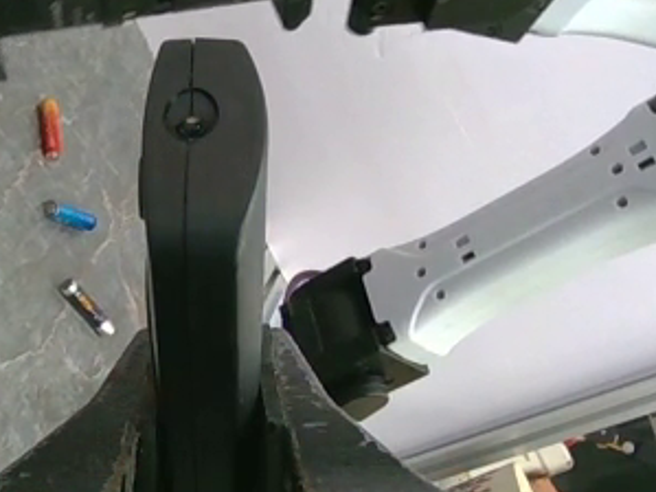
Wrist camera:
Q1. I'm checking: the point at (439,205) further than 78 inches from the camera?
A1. no

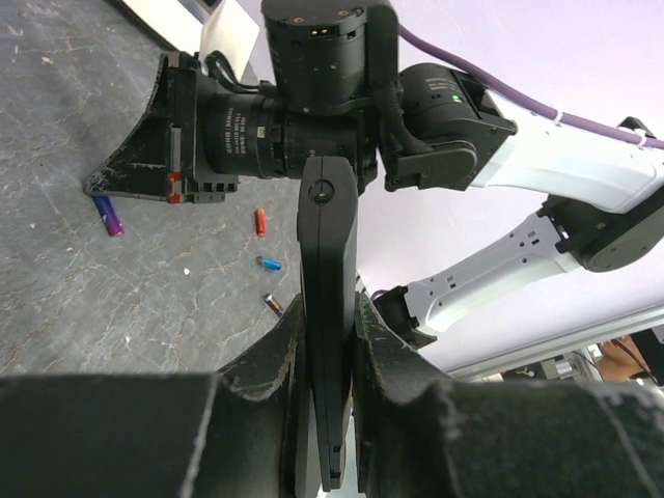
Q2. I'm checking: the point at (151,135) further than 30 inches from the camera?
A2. no

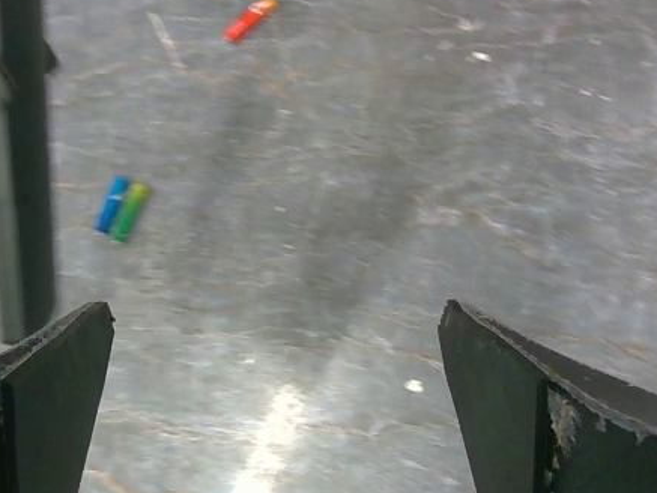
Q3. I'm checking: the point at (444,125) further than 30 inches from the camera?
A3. no

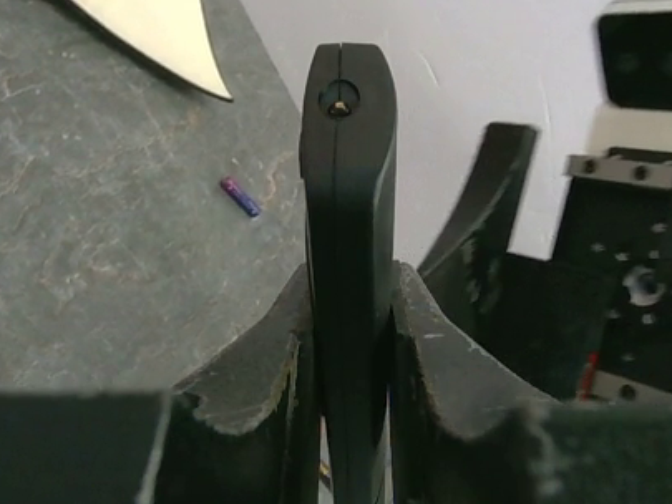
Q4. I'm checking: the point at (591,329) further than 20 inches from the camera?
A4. no

